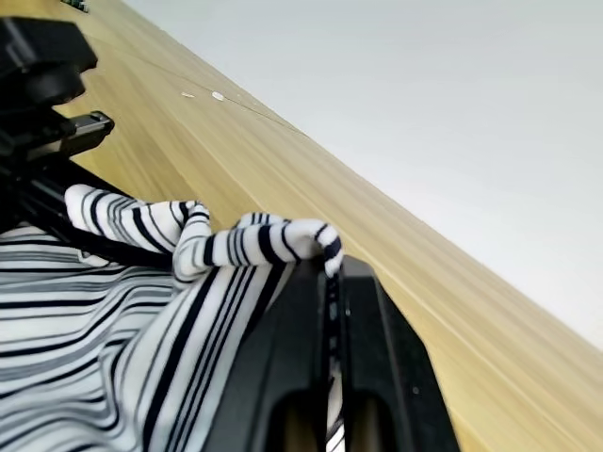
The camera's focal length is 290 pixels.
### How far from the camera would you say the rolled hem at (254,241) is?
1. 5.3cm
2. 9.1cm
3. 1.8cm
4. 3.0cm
2. 9.1cm

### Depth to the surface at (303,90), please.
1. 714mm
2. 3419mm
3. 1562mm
1. 714mm

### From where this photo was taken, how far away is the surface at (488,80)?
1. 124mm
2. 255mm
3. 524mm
3. 524mm

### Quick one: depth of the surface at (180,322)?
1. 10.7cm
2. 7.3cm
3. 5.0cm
1. 10.7cm

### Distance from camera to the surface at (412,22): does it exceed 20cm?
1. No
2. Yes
2. Yes

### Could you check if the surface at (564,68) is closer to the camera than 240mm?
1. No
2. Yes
1. No

